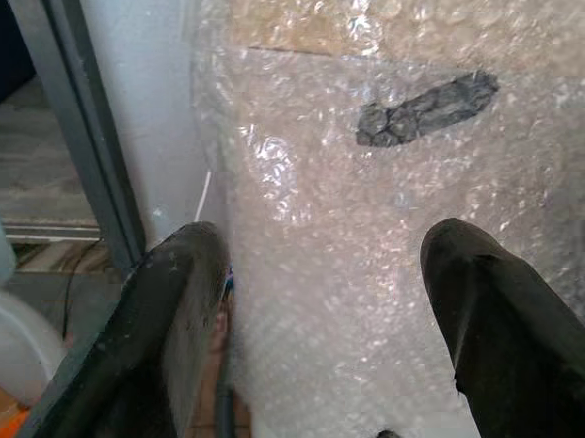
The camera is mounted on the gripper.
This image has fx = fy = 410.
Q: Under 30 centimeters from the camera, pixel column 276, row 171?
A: yes
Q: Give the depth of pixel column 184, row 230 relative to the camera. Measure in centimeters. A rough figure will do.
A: about 10 centimeters
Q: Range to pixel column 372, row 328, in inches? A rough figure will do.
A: about 9 inches
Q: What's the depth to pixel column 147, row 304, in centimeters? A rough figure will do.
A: about 7 centimeters
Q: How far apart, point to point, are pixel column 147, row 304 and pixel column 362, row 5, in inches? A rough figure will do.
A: about 5 inches
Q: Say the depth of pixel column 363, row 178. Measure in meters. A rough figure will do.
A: about 0.18 meters
